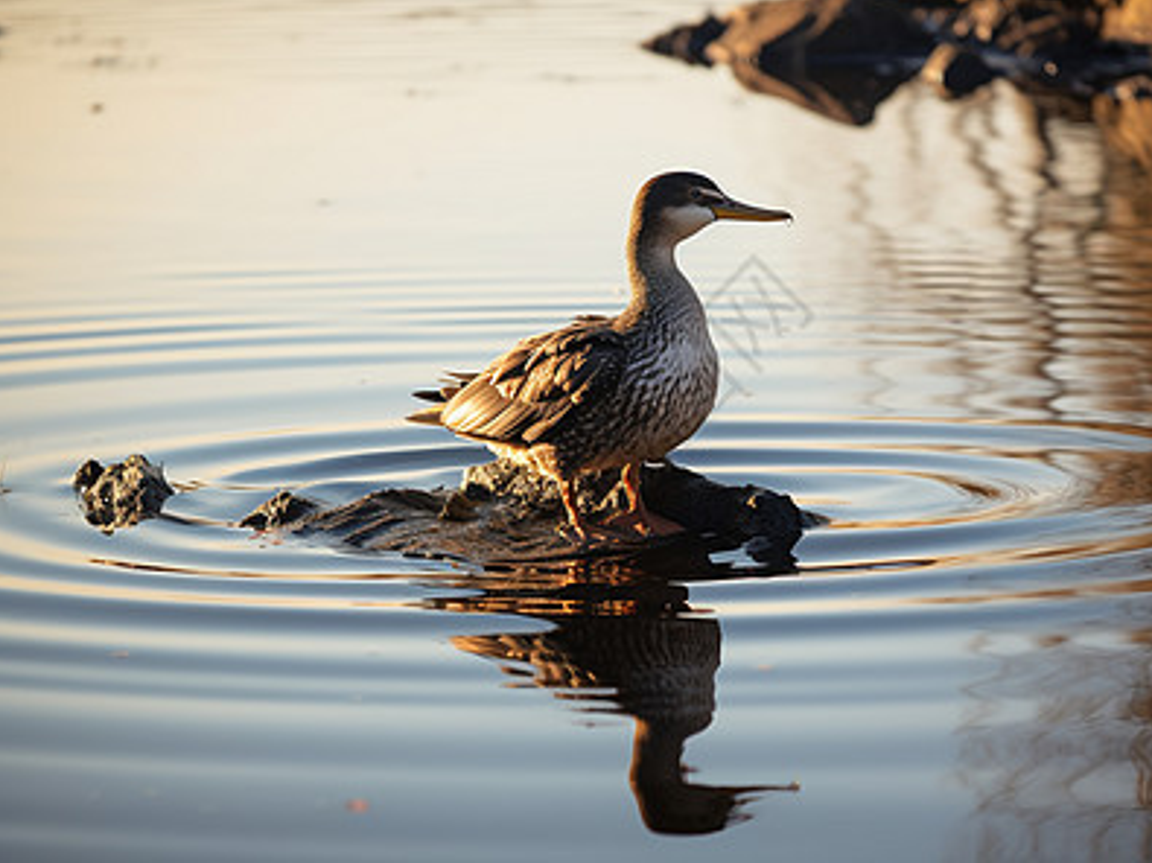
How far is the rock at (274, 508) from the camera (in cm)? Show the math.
Endpoints: (239, 523), (318, 503)
Actual size ≈ 30.3 cm
Size in the image = √((318 − 239)² + (523 − 503)²) = 81 px
Focal length ≈ 1990 px
Depth = focal length × actual size / size in the image = 1990 × 30.3 / 81 = 744.4 cm
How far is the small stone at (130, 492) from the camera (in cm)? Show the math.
Endpoints: (75, 491), (175, 492)
Actual size ≈ 37.8 cm
Size in the image = √((175 − 75)² + (492 − 491)²) = 100 px
Depth = focal length × actual size / size in the image = 1990 × 37.8 / 100 = 752.2 cm
